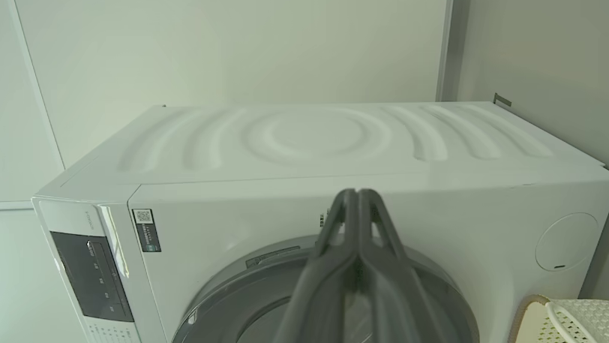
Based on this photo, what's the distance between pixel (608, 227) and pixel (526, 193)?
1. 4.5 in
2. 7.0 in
2
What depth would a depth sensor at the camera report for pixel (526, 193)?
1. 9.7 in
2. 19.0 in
2
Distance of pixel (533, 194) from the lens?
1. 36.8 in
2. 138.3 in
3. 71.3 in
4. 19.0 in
4
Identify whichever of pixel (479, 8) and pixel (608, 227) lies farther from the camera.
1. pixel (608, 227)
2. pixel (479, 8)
2
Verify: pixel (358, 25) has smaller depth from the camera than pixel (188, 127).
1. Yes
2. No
2
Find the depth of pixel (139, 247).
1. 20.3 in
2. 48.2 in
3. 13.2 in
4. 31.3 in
1
